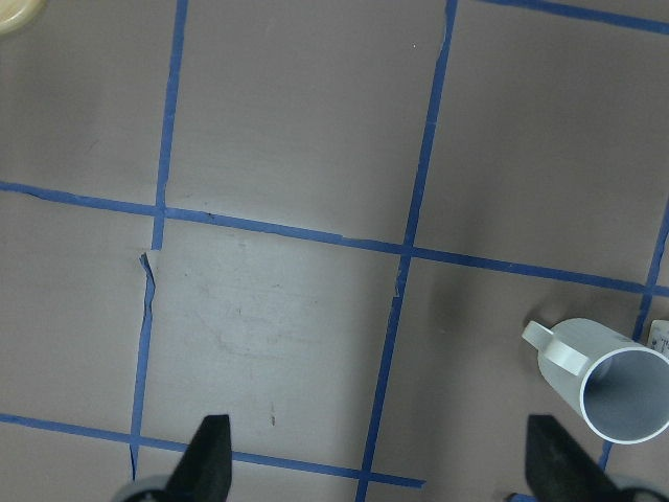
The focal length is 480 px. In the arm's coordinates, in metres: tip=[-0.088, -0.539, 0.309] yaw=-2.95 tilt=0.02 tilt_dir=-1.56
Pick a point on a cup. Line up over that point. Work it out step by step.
Cup: at (612, 379)
Spot straight below the gripper: (351, 280)
Offset right in the image ≈ 0.248 m
Offset up in the image ≈ -0.099 m
Image right, in the arm's axes = (cos(yaw), sin(yaw)) = (cos(-2.95), sin(-2.95)) = (-0.982, -0.190)
Image up, in the arm's axes = (-sin(yaw), cos(yaw)) = (0.190, -0.982)
Move = offset right × image right + offset up × image up = 0.248 × (-0.982, -0.190) + (-0.099) × (0.190, -0.982) = (-0.262, 0.050) m
Target = tip + move = (-0.088, -0.539) + (-0.262, 0.050) = (-0.350, -0.489) m
Length of the move = √((-0.262)² + 0.050²) = 0.267 m
Lined up before the move (within 0.02 m)? 0.267 ≥ 0.02, so no
